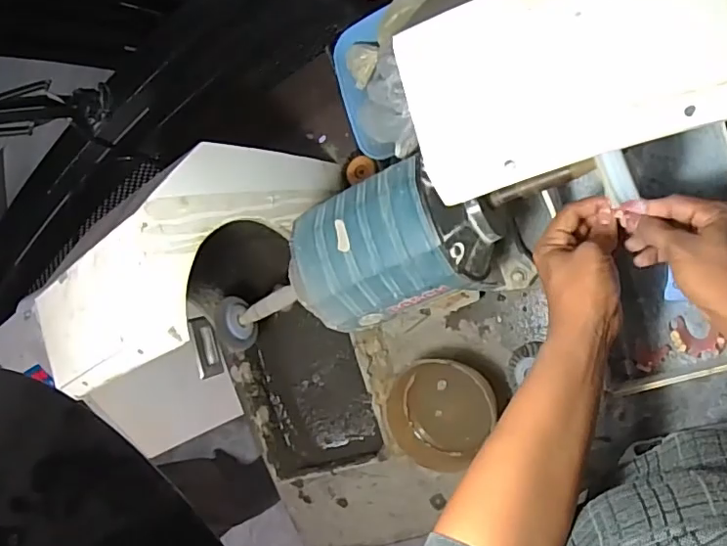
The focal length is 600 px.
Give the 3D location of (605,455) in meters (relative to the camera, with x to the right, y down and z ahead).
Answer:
(0.264, 0.199, 0.598)

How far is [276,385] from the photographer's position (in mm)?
801

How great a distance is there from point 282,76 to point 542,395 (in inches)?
21.61

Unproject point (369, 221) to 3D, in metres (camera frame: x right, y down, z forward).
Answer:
(0.004, -0.044, 0.519)

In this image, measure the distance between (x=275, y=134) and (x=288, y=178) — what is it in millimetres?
154

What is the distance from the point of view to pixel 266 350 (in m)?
0.802

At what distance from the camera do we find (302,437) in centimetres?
78.6

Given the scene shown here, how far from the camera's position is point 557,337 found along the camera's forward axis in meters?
0.449

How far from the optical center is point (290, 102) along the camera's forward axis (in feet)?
2.532

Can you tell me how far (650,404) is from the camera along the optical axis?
57.2cm

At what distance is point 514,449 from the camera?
1.302ft

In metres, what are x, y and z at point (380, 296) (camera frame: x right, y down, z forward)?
(0.016, 0.021, 0.540)

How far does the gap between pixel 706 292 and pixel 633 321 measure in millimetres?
172

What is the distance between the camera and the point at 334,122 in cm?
75.8

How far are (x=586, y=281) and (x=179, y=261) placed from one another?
1.085 feet

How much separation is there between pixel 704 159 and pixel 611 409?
290 millimetres

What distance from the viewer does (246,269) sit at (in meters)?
0.768
